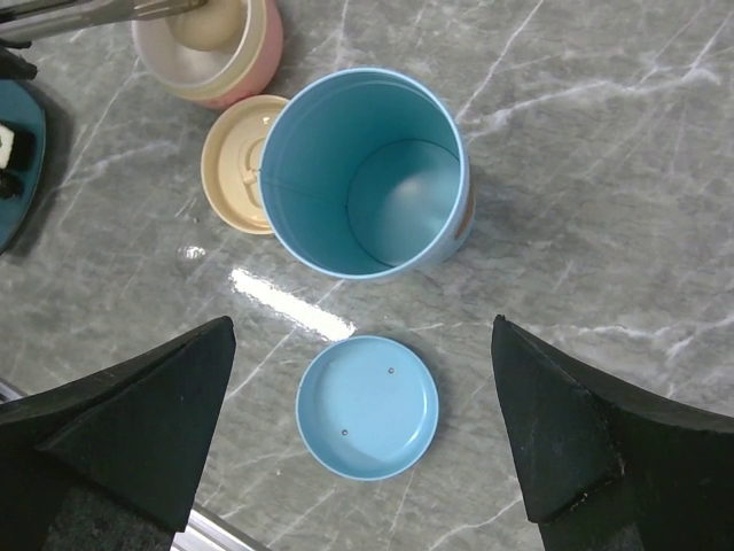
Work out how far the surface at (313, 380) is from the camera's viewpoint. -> About 36.5 centimeters.
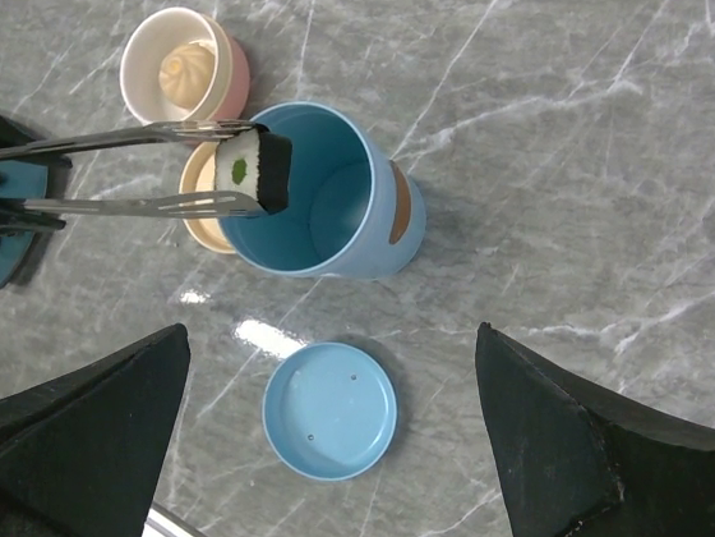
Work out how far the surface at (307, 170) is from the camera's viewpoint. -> About 40.9 centimeters.
